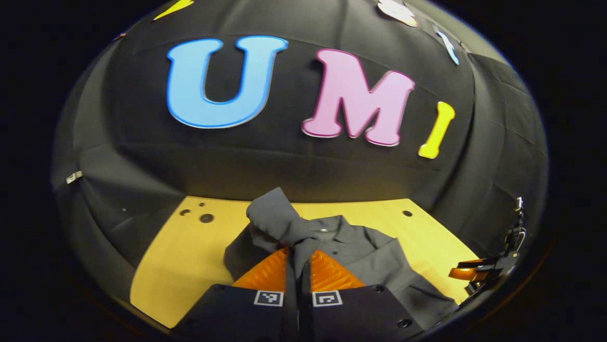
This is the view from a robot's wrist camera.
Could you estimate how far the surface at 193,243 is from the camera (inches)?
14.1
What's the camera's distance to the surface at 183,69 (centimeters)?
27.2
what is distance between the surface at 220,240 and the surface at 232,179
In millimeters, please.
239
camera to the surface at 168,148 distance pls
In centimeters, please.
40.2
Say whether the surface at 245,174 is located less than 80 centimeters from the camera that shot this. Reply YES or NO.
YES.
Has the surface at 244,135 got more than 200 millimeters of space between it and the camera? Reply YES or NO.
YES.
